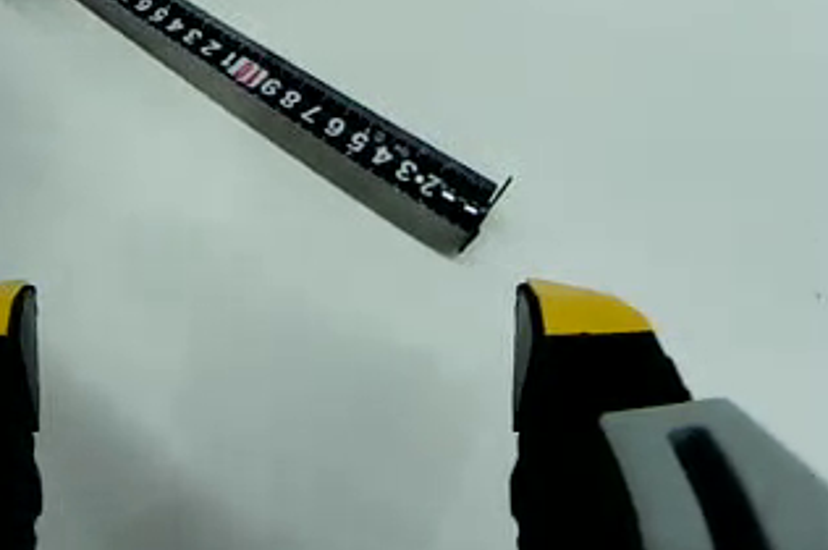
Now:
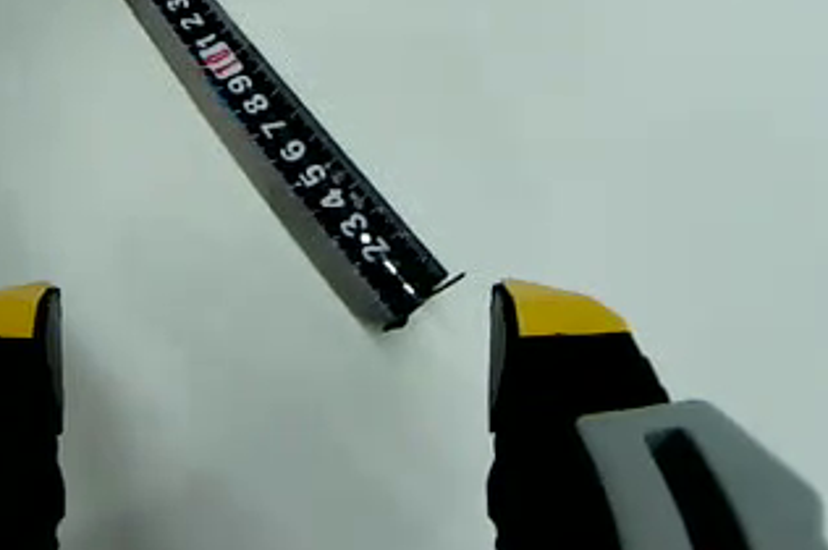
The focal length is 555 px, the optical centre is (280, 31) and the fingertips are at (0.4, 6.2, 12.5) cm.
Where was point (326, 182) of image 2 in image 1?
[371, 143]
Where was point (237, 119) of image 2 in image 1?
[280, 115]
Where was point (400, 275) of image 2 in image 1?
[459, 199]
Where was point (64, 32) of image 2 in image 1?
[88, 93]
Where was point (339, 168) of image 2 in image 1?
[378, 129]
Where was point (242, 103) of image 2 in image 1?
[278, 101]
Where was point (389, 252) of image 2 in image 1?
[442, 184]
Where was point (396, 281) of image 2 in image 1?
[458, 205]
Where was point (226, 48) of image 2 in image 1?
[248, 61]
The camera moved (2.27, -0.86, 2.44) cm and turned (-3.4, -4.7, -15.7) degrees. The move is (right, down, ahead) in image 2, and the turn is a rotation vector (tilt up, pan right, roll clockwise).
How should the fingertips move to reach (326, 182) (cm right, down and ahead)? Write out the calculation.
Match in image 1: (371, 143)
Lens distortion: small
Corrected for the turn = (371, 143) rotated by (3.4, 4.7, 15.7) degrees = (387, 137)
Parallax in x = 387 - 326 = 61 px
Pixels from centre = 387 - 280 = 107 px
Depth = (focal length · move right - pixels from centre · move ahead) / parallax = (555 · 2.27 - 107 · 2.44) / 61 = (1259.85 - 261.08) / 61 = 998.77 / 61 = 16.4 cm
Right of the camera = (x - centre x) · depth / focal length = (326 - 280) · 16.4 / 555 = 1.4 cm
Down from the camera = (y - centre y) · depth / focal length = (182 - 31) · 16.4 / 555 = 4.5 cm
From the fingertips = (right, down, depth) - fingertips = (1.4, 4.5, 16.4) - (0.4, 6.2, 12.5) = (1.0, -1.7, 3.9) cm
Between the fingers? no
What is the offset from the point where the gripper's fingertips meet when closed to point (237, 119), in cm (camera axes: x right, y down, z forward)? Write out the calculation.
Match in image 1: (280, 115)
Lens distortion: small
Corrected for the turn = (280, 115) rotated by (3.4, 4.7, 15.7) degrees = (307, 85)
Parallax in x = 307 - 237 = 70 px
Pixels from centre = 307 - 280 = 27 px
Depth = (focal length · move right - pixels from centre · move ahead) / parallax = (555 · 2.27 - 27 · 2.44) / 70 = (1259.85 - 65.88) / 70 = 1193.97 / 70 = 17.1 cm
Right of the camera = (x - centre x) · depth / focal length = (237 - 280) · 17.1 / 555 = -1.3 cm
Down from the camera = (y - centre y) · depth / focal length = (119 - 31) · 17.1 / 555 = 2.7 cm
From the fingertips = (right, down, depth) - fingertips = (-1.3, 2.7, 17.1) - (0.4, 6.2, 12.5) = (-1.7, -3.5, 4.6) cm
Between the fingers? no
